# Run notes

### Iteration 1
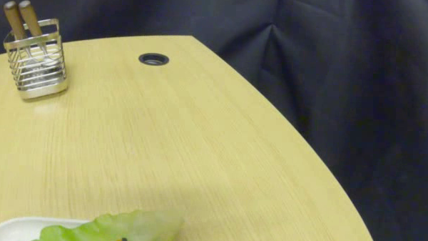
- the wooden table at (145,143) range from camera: 10in
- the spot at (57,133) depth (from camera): 9in

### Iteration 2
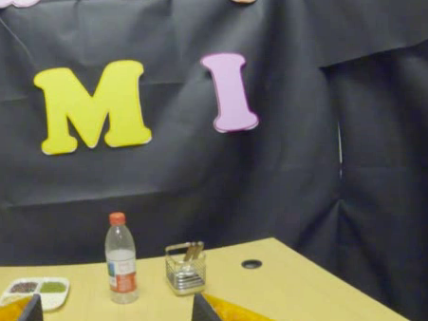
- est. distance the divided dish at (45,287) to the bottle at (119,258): 9in
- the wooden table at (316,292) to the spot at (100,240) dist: 27in
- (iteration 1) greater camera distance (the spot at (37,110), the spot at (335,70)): the spot at (335,70)
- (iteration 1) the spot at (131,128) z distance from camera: 10in
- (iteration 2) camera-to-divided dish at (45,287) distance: 23in
